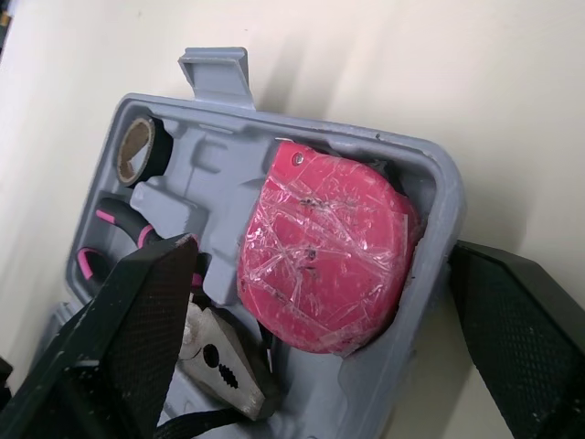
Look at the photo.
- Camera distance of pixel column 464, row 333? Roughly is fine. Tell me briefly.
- Approximately 4 inches.
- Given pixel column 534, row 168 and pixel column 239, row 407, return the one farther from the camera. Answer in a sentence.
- Pixel column 239, row 407 is farther.
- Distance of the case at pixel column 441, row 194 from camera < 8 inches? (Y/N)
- Y
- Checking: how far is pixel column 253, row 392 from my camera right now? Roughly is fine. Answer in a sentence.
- Pixel column 253, row 392 sits about 5 inches away.
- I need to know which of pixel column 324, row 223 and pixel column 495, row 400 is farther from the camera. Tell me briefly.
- Pixel column 324, row 223.
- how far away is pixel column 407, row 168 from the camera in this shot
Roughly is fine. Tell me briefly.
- 4 inches or so.
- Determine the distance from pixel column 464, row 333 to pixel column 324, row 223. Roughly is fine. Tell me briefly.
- Somewhere around 2 inches.
